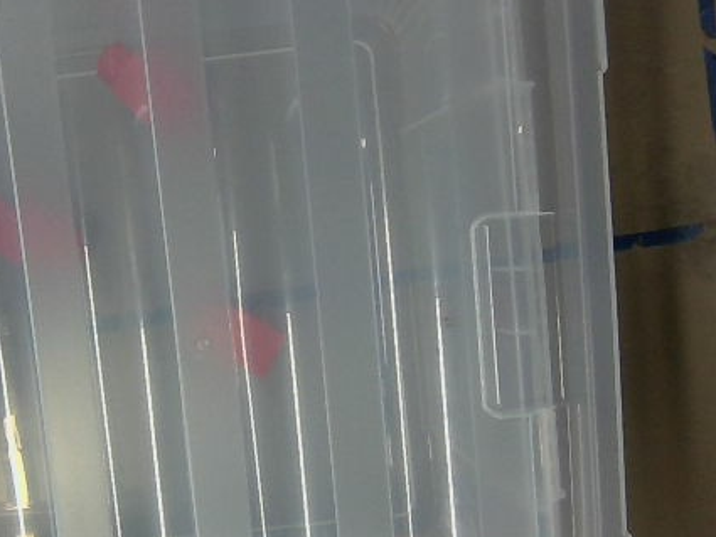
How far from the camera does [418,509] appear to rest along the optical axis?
0.35 meters

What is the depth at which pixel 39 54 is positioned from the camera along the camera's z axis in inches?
12.74

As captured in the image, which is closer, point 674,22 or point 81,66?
point 81,66

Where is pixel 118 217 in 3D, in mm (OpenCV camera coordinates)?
(-103, -22, 330)

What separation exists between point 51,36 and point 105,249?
92 millimetres

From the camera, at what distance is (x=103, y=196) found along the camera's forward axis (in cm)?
32.9

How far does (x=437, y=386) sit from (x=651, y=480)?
254 mm

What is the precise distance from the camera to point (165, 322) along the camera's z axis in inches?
13.16

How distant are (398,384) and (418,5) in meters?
0.16

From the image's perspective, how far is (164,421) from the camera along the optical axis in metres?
0.34

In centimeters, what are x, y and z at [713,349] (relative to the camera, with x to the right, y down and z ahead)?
(23.0, 5.3, 52.3)

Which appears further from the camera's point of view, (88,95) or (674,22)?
(674,22)

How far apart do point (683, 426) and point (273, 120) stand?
355mm

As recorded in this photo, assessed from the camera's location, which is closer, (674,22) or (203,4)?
(203,4)

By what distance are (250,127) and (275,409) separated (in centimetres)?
12.4

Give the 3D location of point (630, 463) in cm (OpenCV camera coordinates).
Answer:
(17.9, 12.9, 52.3)

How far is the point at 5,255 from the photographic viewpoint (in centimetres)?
32.6

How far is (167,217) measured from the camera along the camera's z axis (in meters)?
0.33

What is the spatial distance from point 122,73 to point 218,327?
0.12 meters

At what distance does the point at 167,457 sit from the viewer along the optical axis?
0.34 m

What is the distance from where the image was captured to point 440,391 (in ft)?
1.14
